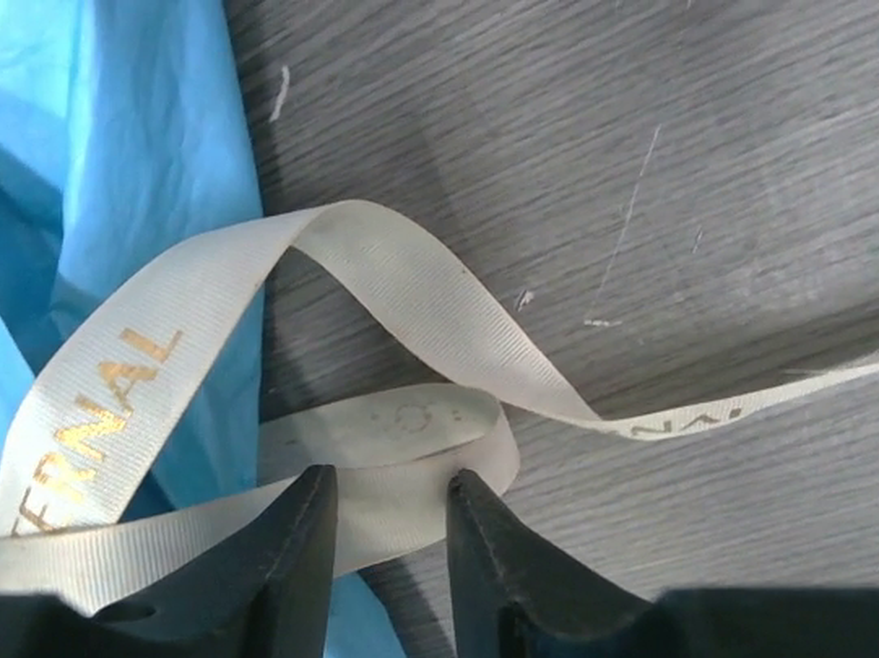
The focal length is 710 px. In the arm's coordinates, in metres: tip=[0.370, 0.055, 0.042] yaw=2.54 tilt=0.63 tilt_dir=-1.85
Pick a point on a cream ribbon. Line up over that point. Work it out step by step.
Cream ribbon: at (402, 437)
Where the gripper would land: (387, 481)
Error right in the picture ≈ 0.000 m
Error up in the picture ≈ 0.006 m
Picture right, in the arm's axes = (cos(yaw), sin(yaw)) = (cos(2.54), sin(2.54)) = (-0.824, 0.566)
Picture up, in the arm's axes = (-sin(yaw), cos(yaw)) = (-0.566, -0.824)
Move = error right × picture right + error up × picture up = 0.000 × (-0.824, 0.566) + 0.006 × (-0.566, -0.824) = (-0.003, -0.005) m
Goal = tip + move = (0.370, 0.055) + (-0.003, -0.005) = (0.367, 0.050) m
Distance to move = √((-0.003)² + (-0.005)²) = 0.006 m
Lined up to begin with (within 0.02 m)? 0.006 < 0.02, so yes
